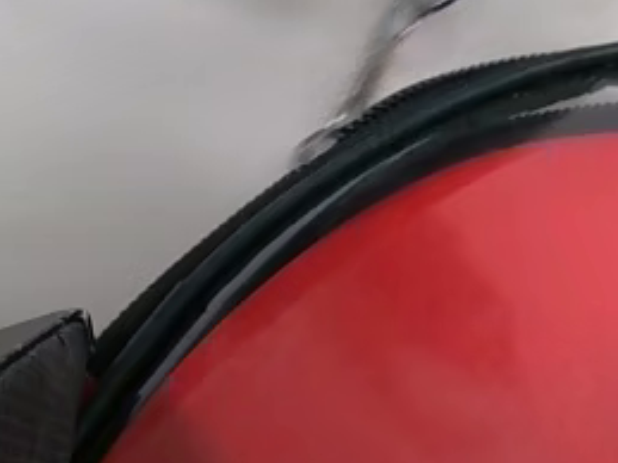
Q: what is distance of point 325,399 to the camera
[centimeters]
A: Around 10.0 cm.
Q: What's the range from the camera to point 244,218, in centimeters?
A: Around 10.9 cm.
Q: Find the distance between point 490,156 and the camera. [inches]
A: Around 4.6 in.
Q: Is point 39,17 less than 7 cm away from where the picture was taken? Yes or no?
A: No.
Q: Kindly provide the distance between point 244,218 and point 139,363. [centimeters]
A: Around 2.1 cm.
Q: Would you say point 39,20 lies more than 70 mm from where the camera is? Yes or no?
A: Yes.
